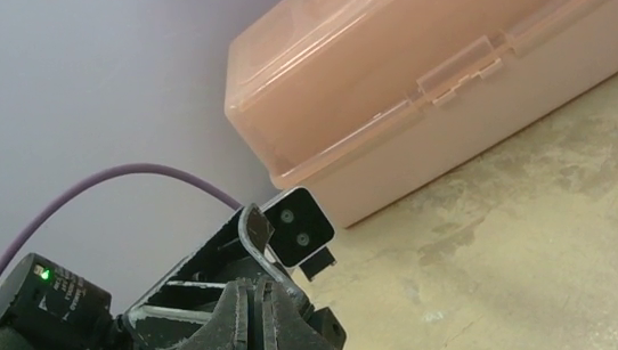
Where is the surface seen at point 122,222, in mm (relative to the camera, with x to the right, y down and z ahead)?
(-248, 64, 636)

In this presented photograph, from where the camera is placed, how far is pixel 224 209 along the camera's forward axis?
2.337ft

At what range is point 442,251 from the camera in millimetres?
486

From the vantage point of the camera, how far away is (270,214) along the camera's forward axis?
0.312 meters

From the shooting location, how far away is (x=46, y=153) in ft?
1.869

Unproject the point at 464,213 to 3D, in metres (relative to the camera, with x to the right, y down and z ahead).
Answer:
(0.152, 0.039, 0.502)

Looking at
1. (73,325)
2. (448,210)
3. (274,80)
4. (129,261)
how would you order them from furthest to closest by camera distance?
(129,261), (448,210), (274,80), (73,325)

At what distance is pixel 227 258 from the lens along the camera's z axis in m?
0.242

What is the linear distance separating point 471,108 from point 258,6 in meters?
0.338

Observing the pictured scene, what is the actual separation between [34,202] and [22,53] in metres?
0.176

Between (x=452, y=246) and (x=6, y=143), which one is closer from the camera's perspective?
(x=452, y=246)

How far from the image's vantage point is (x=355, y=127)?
0.491 meters

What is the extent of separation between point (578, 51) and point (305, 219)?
321 mm

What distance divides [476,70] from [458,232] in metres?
0.152

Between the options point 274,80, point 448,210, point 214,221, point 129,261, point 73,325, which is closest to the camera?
point 73,325

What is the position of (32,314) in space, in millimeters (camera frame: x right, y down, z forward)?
(-142, 71, 238)

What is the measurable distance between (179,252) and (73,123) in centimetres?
22.8

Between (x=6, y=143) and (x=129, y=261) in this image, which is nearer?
(x=6, y=143)

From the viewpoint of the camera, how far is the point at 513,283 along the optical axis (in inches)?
16.59

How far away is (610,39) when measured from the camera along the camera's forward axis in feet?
1.536

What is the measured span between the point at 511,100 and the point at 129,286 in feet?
1.705

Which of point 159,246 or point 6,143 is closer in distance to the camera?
point 6,143

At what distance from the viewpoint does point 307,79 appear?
468mm
